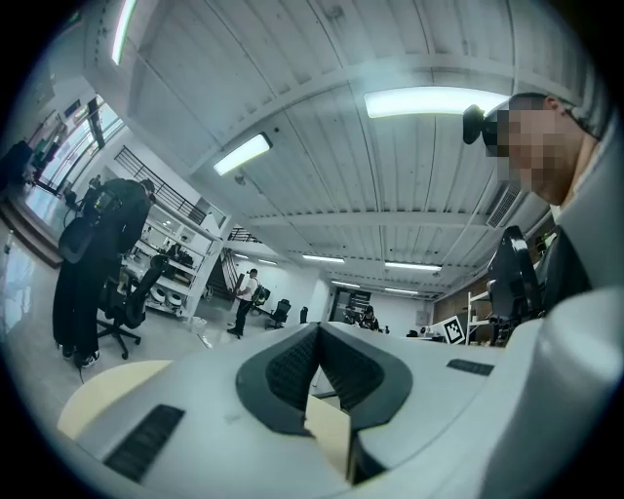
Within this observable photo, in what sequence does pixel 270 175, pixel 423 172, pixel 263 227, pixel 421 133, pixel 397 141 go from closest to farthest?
pixel 421 133
pixel 397 141
pixel 423 172
pixel 270 175
pixel 263 227

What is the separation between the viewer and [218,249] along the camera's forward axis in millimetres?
3082

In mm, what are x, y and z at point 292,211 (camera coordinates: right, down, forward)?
(-472, -726, 3022)

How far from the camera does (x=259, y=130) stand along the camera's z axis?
148.1cm

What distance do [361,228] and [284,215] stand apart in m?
1.687

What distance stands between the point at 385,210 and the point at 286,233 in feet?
8.709

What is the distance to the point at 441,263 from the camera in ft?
9.849

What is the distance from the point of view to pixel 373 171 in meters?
1.642

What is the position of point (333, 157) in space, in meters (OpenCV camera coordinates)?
(0.238, -1.096, 1.639)

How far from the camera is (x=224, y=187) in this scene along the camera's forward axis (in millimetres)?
2782

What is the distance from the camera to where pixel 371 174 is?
170.1 centimetres

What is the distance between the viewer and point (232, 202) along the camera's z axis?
10.755 ft

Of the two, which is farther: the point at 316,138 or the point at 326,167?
the point at 326,167

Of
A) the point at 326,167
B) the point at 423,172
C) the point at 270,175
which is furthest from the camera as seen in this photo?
the point at 270,175

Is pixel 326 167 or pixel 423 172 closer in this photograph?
pixel 423 172

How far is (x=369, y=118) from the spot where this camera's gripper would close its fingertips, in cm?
170.6

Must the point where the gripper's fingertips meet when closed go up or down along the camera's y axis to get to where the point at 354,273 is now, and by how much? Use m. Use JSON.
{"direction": "down", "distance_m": 0.912}

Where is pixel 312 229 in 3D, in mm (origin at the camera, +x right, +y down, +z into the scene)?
(-47, -398, 3424)

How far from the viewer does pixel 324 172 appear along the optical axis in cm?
190.6

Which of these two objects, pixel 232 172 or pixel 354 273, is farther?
pixel 354 273

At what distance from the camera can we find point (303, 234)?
3.788 meters

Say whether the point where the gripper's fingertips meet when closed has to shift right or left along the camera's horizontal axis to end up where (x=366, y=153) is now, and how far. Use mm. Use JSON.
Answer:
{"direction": "right", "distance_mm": 579}

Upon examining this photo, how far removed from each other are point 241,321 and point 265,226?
2.541m

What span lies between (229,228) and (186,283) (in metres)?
3.294

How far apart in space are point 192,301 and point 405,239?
4.755 meters

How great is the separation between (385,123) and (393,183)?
31.30 inches

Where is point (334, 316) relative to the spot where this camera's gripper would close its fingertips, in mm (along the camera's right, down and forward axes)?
(681, 2314, 4565)
